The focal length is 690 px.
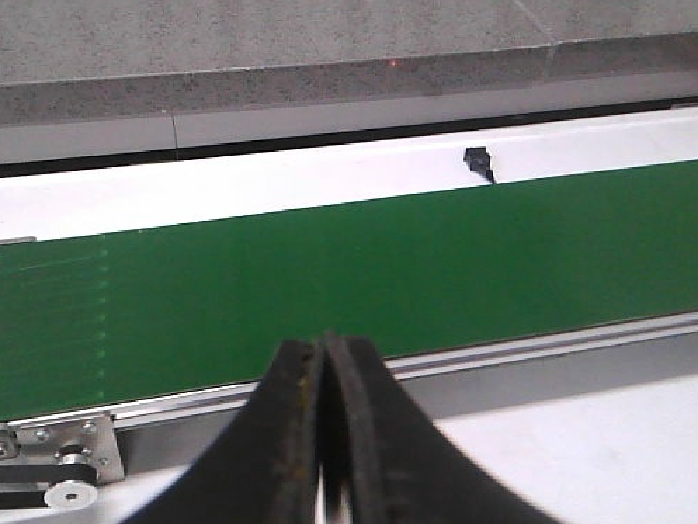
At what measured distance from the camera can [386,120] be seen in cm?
69.8

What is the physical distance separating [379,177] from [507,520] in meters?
0.598

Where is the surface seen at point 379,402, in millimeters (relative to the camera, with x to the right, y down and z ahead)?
(4, 19, 95)

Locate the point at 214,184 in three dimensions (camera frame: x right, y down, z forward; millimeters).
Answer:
(-127, -73, 639)

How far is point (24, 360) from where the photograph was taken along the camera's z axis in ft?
1.321

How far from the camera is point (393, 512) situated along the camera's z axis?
0.069 meters

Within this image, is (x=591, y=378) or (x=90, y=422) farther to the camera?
(x=591, y=378)

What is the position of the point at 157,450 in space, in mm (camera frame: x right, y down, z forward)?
(-121, 119, 441)

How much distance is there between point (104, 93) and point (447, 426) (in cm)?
40.6

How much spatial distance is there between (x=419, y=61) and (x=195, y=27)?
22.2 centimetres

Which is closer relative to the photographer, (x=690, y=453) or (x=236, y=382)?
(x=236, y=382)

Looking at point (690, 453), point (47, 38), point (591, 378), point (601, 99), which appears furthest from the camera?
point (601, 99)

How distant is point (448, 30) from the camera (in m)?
0.677

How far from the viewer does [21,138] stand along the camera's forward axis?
0.623m

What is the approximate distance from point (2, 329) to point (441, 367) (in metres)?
0.270

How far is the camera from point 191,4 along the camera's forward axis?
27.68 inches

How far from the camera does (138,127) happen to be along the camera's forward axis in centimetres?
64.2

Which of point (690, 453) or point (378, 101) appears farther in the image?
point (378, 101)

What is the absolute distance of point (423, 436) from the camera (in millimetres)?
86

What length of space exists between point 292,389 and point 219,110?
22.69 inches

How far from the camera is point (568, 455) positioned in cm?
45.2

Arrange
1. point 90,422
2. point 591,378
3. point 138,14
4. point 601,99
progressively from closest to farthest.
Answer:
point 90,422
point 591,378
point 138,14
point 601,99

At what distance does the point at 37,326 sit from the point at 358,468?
0.392 m
